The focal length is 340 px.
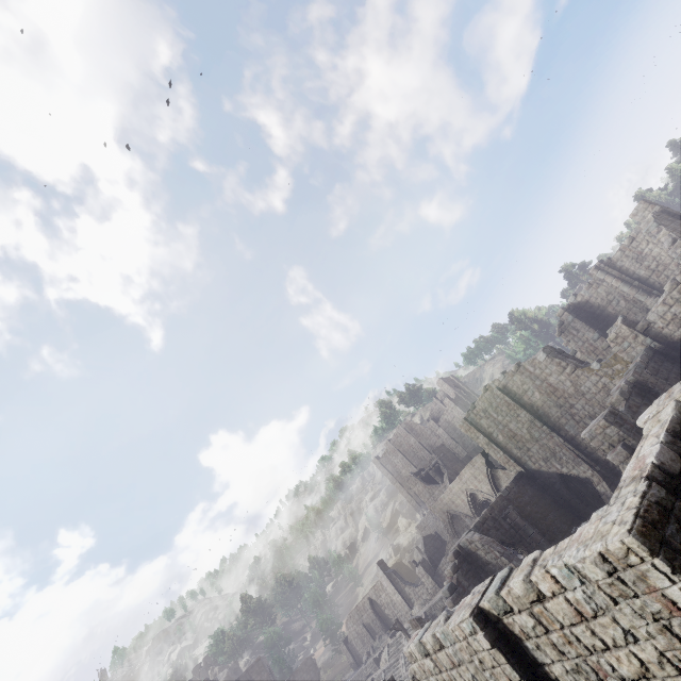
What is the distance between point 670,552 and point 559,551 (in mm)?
2108

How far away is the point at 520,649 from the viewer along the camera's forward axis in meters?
7.35

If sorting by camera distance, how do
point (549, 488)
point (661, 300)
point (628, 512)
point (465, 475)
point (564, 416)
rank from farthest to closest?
point (465, 475) → point (549, 488) → point (564, 416) → point (661, 300) → point (628, 512)

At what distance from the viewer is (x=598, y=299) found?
1142 inches

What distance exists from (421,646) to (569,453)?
20314 millimetres

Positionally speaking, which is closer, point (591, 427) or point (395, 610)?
point (591, 427)

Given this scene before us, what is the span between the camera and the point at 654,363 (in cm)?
1828

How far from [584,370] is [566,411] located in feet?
11.6

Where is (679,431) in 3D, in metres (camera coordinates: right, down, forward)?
(6.62, 1.78, 6.65)

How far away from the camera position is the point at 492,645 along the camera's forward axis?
24.4ft

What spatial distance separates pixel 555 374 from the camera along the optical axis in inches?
963

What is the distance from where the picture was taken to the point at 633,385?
640 inches

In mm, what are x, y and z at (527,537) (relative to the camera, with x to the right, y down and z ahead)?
(13265, 14021, 24188)

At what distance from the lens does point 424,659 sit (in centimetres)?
1077

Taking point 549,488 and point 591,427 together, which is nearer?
point 591,427

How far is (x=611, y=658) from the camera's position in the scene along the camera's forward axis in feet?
18.9

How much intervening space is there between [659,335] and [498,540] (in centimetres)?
1658

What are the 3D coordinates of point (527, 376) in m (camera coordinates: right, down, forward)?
(14.31, 2.73, 26.09)

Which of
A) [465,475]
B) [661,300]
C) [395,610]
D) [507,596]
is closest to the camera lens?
[507,596]

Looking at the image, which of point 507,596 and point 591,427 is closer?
point 507,596

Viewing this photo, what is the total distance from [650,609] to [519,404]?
2457 centimetres

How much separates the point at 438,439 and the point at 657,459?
180ft

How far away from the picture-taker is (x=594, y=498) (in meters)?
25.5
